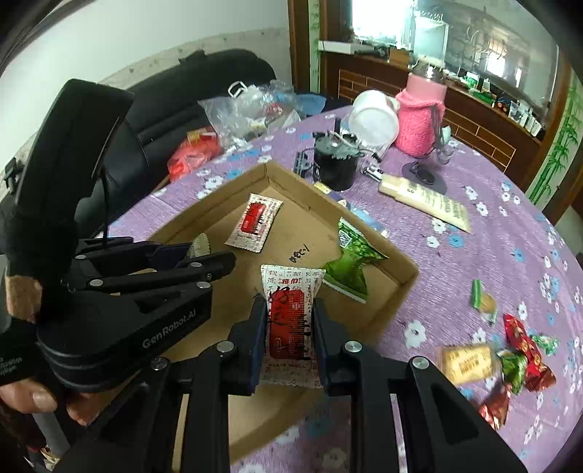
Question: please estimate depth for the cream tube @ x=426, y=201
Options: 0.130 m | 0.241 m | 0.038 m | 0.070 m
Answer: 0.241 m

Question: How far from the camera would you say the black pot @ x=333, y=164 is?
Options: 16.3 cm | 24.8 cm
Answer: 24.8 cm

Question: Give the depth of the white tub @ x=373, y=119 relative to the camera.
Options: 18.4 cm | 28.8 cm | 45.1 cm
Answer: 28.8 cm

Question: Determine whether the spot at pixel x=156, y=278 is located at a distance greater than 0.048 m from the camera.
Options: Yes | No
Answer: Yes

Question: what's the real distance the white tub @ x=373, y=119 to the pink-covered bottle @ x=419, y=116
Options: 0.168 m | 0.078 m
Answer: 0.078 m

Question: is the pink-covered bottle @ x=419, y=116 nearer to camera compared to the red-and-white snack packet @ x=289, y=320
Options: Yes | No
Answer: No

